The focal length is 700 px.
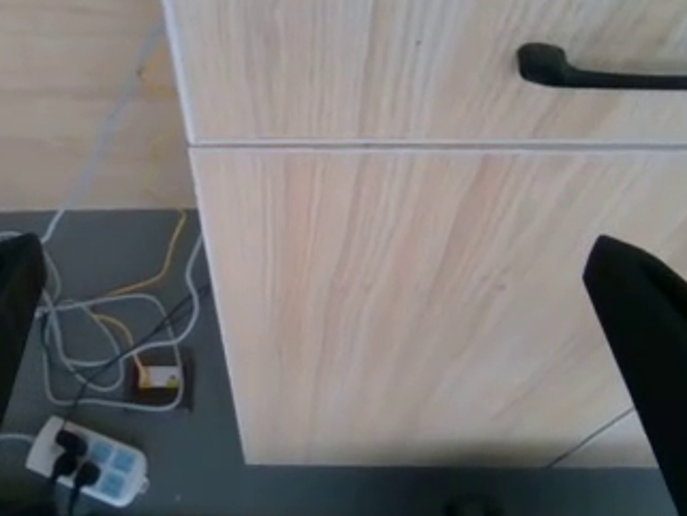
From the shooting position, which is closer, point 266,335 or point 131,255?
point 266,335

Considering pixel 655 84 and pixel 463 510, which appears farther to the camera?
pixel 463 510

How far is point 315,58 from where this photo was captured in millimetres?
331

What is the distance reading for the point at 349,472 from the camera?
1.025 meters

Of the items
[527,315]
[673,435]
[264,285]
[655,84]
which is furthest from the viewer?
[527,315]

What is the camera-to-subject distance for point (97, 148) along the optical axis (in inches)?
40.54

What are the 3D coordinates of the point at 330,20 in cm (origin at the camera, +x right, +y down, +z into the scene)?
(-0.6, -10.2, 31.1)

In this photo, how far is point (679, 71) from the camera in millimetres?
356

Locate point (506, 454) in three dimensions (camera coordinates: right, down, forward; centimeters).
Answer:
(21.5, 26.4, 96.7)

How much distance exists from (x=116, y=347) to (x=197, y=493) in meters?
0.254

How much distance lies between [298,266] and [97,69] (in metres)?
0.565

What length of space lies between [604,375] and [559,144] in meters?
0.386

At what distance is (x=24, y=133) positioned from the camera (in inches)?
39.36

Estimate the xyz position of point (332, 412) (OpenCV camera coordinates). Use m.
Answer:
(-0.013, 0.170, 0.777)

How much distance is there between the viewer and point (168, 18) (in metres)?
0.306

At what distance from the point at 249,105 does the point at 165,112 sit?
0.681 meters

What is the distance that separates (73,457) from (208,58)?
2.641 ft

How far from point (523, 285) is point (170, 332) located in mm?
681

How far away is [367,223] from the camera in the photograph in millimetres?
452

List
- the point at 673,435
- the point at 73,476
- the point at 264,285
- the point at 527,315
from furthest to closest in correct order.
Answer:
the point at 73,476
the point at 527,315
the point at 264,285
the point at 673,435

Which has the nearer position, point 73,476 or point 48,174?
point 73,476

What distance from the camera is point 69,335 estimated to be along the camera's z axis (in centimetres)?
106.4

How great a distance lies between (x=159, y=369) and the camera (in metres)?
1.055
